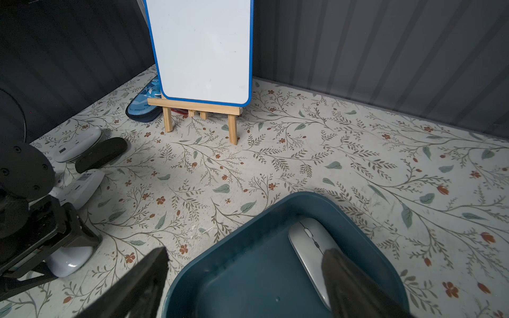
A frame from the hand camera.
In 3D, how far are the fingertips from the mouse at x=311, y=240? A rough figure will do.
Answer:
20 cm, roughly.
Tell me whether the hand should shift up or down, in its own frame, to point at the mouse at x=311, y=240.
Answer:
Move down.
